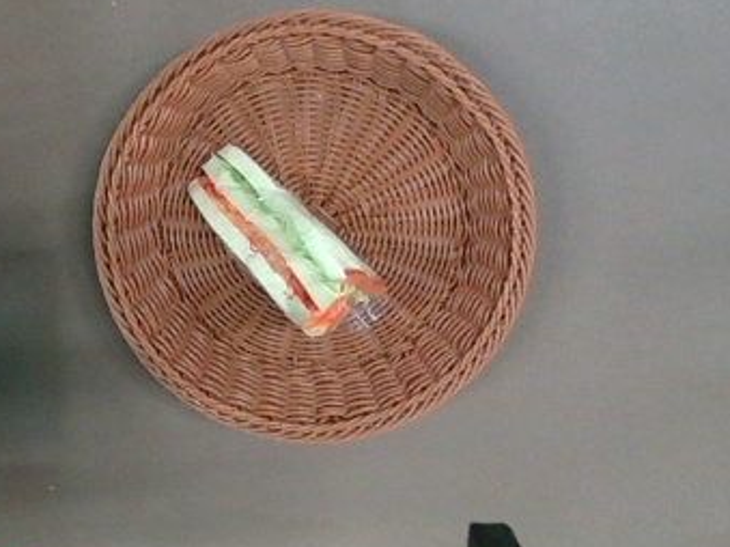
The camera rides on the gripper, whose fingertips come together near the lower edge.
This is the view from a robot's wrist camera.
**Find: distance between gripper tips and the round reddish-brown wicker basket at x=436, y=173. Give it in mm. Number only.**
449

**What's the depth of the sandwich at x=285, y=244 in this frame (mm)? Number only.**
513

**Does the sandwich at x=285, y=244 lie left or right of the jaws?**
right

